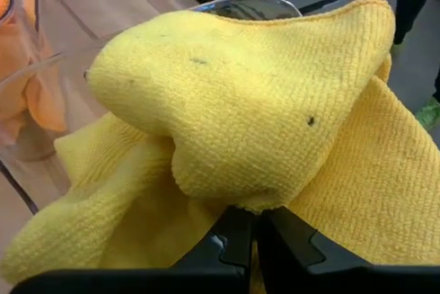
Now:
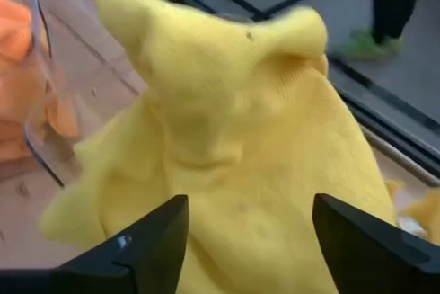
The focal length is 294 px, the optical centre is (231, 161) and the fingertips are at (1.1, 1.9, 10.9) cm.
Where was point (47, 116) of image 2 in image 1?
[26, 103]
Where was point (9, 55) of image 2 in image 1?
out of view
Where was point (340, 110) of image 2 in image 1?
[404, 119]
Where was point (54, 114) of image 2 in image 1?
[35, 101]
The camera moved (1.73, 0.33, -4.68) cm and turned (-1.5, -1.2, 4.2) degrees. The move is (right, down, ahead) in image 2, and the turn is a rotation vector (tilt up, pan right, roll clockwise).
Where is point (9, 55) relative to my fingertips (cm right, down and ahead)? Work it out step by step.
Match in image 1: out of view, so can't triangulate
Depth by eye ≈ 19.3 cm
Right of the camera ≈ -14.8 cm
Down from the camera ≈ -7.0 cm
Offset = (right, down, depth) - fingertips = (-14.8, -7.0, 19.3) - (1.1, 1.9, 10.9) = (-15.9, -8.9, 8.4) cm
Between the fingers? no
